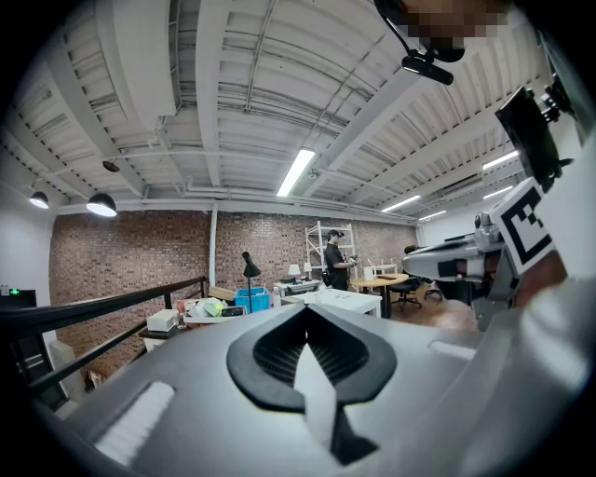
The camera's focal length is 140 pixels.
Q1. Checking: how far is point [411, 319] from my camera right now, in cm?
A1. That's 178.2 cm.

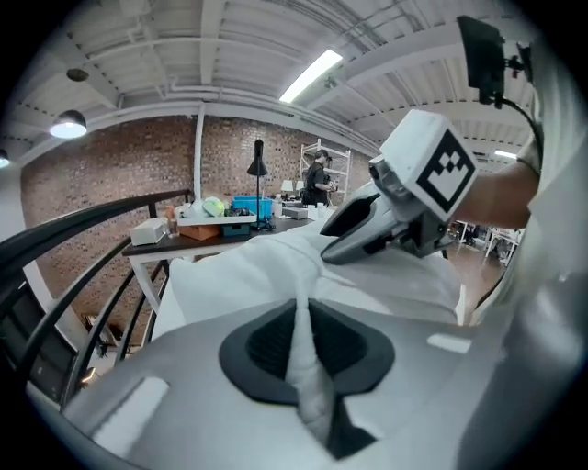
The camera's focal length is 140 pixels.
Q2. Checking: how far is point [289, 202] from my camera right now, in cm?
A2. That's 229.1 cm.

